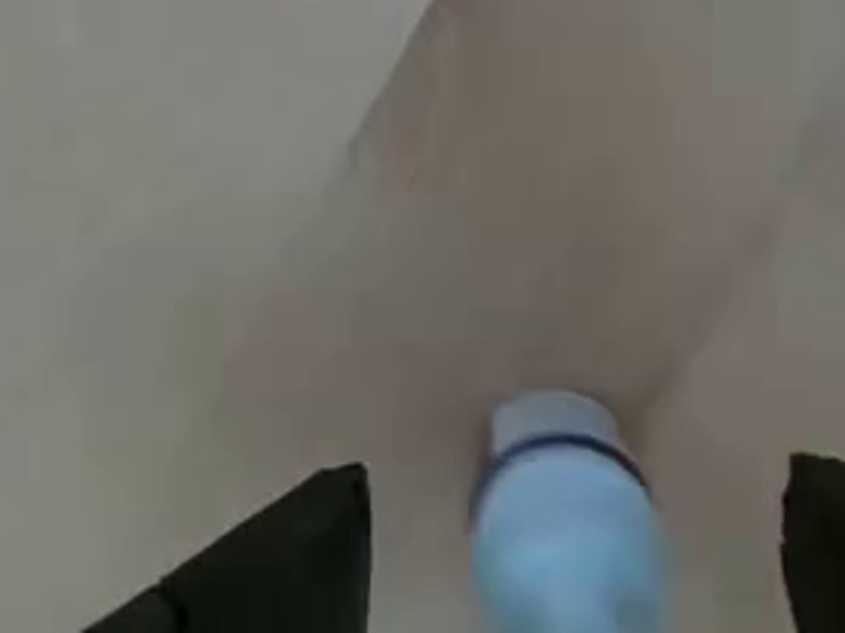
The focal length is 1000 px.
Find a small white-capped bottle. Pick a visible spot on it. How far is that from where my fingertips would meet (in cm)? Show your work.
Where the fingertips would meet: pixel (568, 486), depth ≈ 11.0 cm
Small white-capped bottle: pixel (558, 530), depth ≈ 8.6 cm
Ahead = object depth - fingertip depth = 8.6 - 11.0 = -2.4 cm
Right of the fingertips ≈ -0.3 cm
Down from the fingertips ≈ 0.0 cm
Distance = √(ahead² + right² + down²) = √((-2.4)² + (-0.3)² + 0.0²) = 2.4 cm
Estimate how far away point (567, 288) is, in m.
0.116
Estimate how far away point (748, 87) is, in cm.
11.2
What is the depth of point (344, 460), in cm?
12.0
